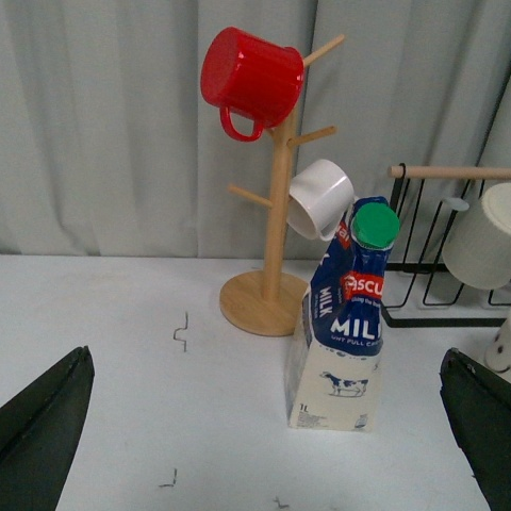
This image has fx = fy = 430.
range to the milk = 303 mm
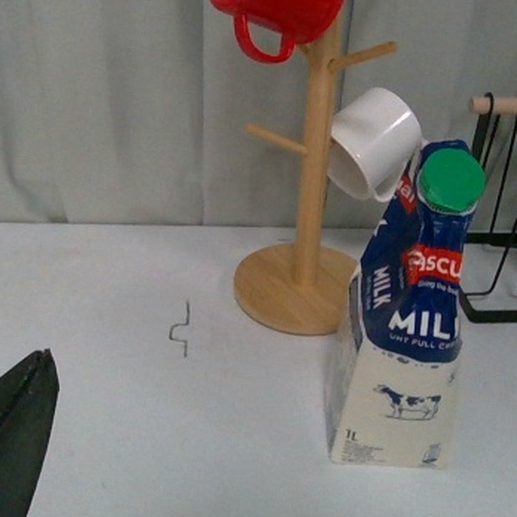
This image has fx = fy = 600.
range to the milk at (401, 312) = 305 mm
